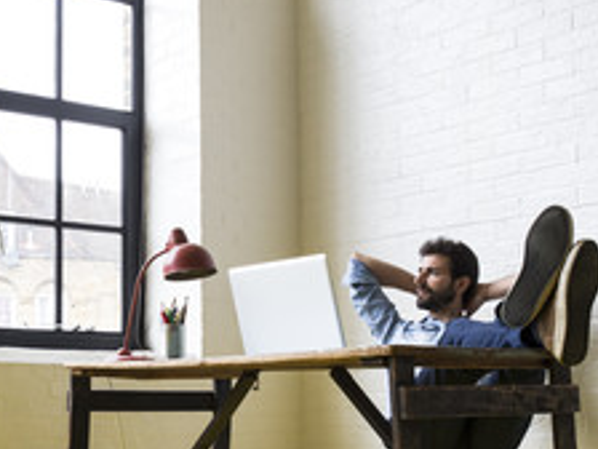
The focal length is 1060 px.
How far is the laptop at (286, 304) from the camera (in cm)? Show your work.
Endpoints: (236, 316), (336, 300)
True size ~ 29.3 cm
Size in the image = sqrt((336 - 236)**2 + (316 - 300)**2) = 101 px
Depth = focal length * true size / size in the image = 1060 * 29.3 / 101 = 307.5 cm
